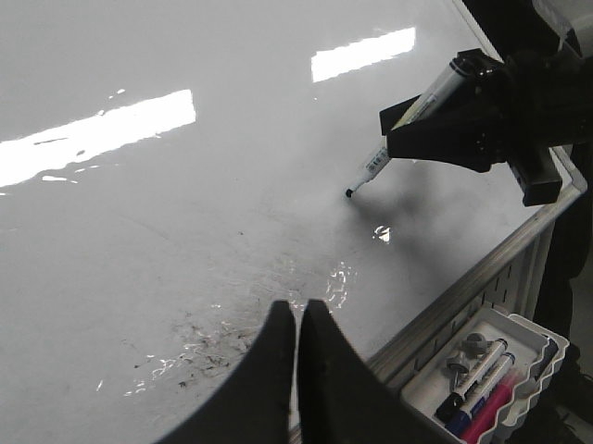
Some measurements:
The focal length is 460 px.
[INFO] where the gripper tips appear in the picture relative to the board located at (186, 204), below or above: below
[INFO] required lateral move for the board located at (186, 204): left
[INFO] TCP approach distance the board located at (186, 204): 18.6 cm
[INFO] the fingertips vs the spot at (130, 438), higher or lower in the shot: higher
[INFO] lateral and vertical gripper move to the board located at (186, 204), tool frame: 7.0 cm left, then 3.5 cm down
